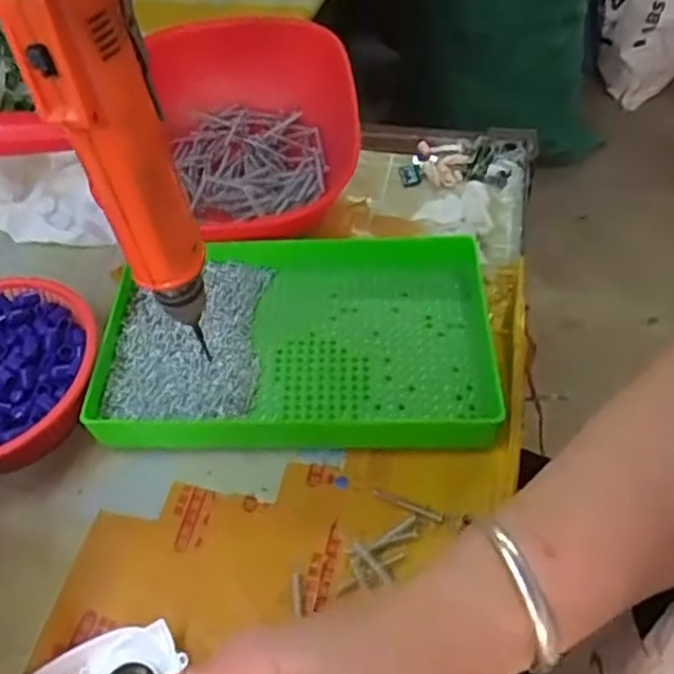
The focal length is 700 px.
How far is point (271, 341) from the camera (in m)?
0.441
